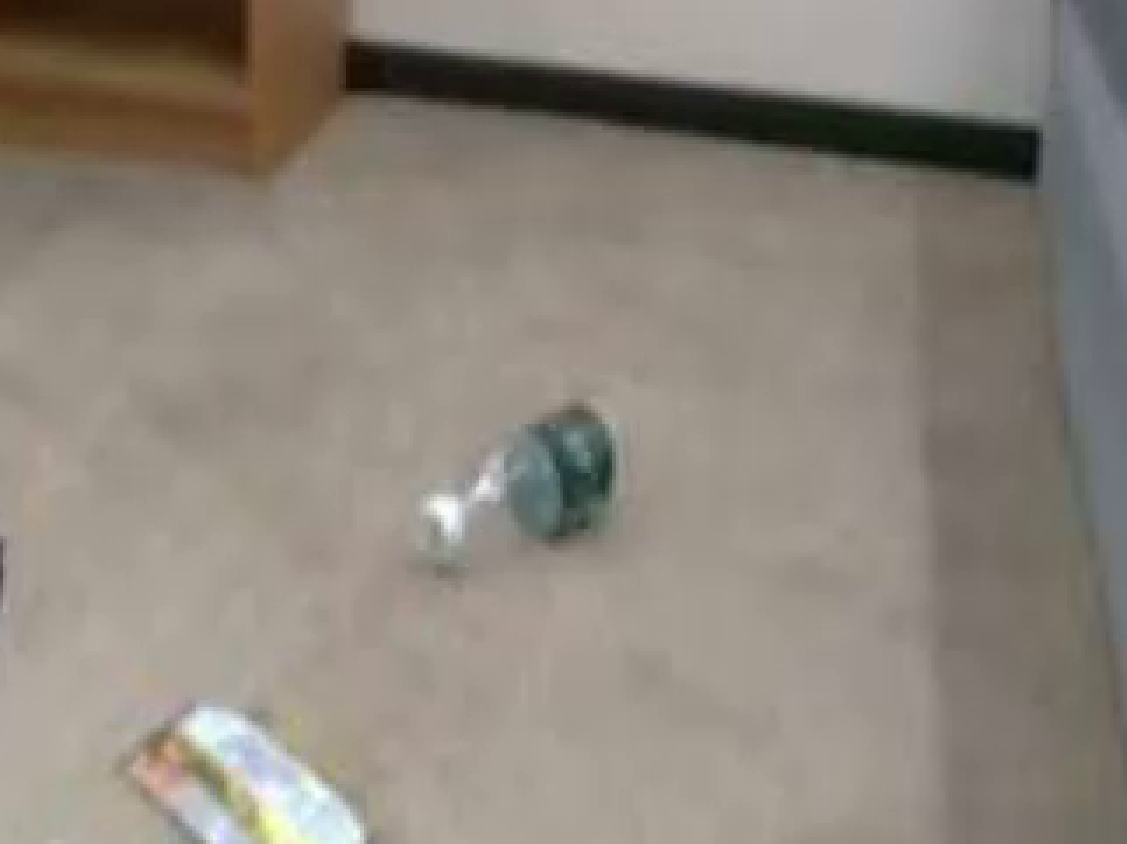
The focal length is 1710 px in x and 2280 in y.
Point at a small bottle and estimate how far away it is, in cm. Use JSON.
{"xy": [554, 474], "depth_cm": 119.0}
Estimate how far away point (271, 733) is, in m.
1.001
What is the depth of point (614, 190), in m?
1.826
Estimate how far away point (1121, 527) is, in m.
1.058
